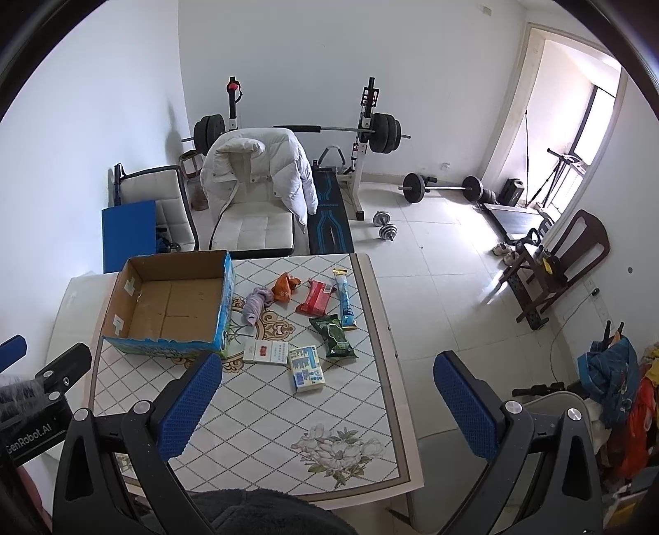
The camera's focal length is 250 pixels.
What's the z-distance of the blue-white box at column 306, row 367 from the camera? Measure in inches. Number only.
20.6
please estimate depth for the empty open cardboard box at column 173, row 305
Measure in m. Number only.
0.618
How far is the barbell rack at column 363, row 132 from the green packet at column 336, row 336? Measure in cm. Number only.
169.8
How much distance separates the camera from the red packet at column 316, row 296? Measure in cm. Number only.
65.6
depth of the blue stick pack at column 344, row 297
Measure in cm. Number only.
66.3
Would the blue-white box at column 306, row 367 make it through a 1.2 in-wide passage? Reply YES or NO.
NO.
